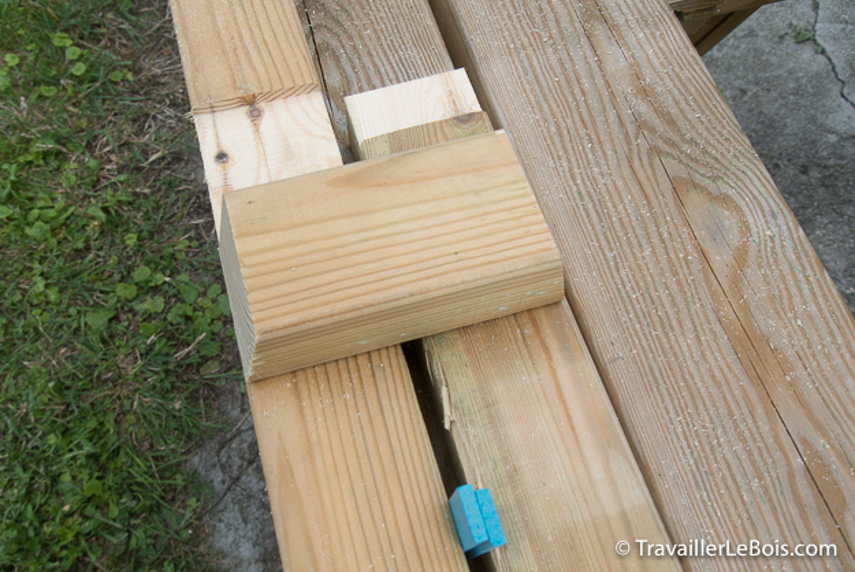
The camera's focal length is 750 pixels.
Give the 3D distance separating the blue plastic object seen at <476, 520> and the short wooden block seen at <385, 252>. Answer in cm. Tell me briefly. About 13.2 cm, straight-line.
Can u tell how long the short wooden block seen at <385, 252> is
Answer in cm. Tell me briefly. It measures roughly 15.6 cm.
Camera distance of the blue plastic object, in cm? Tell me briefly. About 34.6 cm from the camera.
